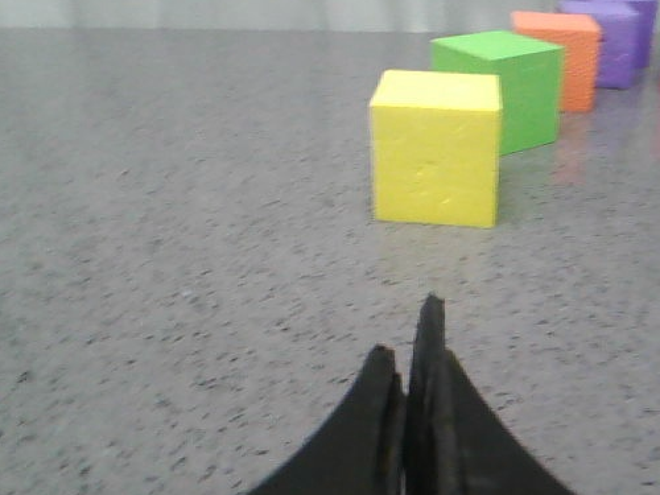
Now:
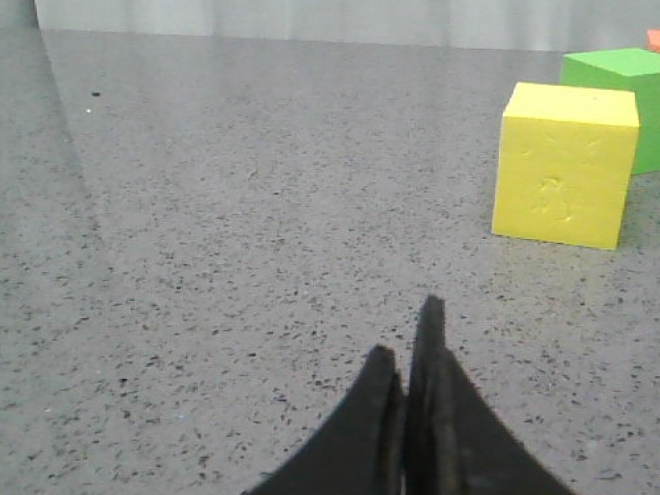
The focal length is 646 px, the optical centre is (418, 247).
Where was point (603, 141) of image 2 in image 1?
[474, 124]
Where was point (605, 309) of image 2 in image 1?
[484, 285]
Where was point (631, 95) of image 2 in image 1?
[495, 79]
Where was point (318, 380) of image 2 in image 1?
[203, 381]
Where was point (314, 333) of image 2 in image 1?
[196, 334]
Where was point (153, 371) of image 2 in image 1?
[22, 393]
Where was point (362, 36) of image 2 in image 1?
[236, 21]
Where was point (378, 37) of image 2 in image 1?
[253, 22]
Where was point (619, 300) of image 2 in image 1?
[497, 275]
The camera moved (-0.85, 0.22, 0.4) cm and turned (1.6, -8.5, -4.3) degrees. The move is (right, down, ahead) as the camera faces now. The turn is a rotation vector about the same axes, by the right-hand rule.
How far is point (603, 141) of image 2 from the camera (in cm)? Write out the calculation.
In image 1: (474, 124)
Lens distortion: small
Without the rotation = (474, 124) rotated by (-1.6, 8.5, 4.3) degrees = (581, 148)
Shift in x = 581 - 603 = -22 px
Pixels from centre = 581 - 418 = 163 px
Depth = (focal length · move right - pixels from centre · move ahead) / shift = (646 · (-0.85) - 163 · 0.4) / (-22) = (-549.1 - 65.2) / (-22) = -614.3 / (-22) = 27.9 cm
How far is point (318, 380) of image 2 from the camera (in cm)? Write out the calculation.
In image 1: (203, 381)
Lens distortion: small
Without the rotation = (203, 381) rotated by (-1.6, 8.5, 4.3) degrees = (295, 382)
Shift in x = 295 - 318 = -23 px
Pixels from centre = 295 - 418 = -123 px
Depth = (focal length · move right - pixels from centre · move ahead) / shift = (646 · (-0.85) - (-123) · 0.4) / (-23) = (-549.1 - (-49.2)) / (-23) = -499.9 / (-23) = 21.7 cm
